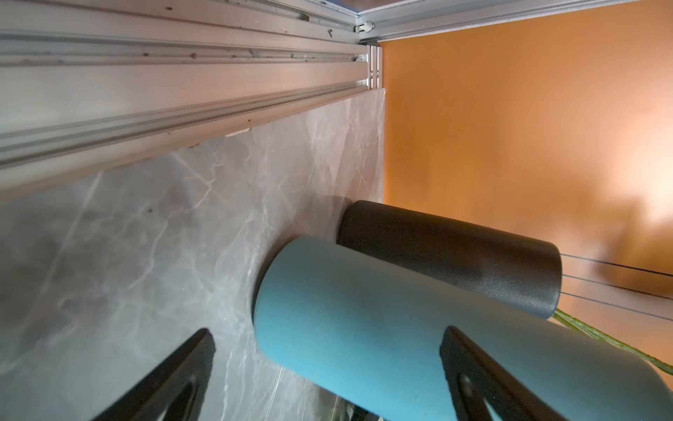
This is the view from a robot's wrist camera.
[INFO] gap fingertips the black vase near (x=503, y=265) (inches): 8.1
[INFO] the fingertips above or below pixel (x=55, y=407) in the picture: above
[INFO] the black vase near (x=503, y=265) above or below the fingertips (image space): above
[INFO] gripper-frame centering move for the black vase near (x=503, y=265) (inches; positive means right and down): 6.4, 2.3
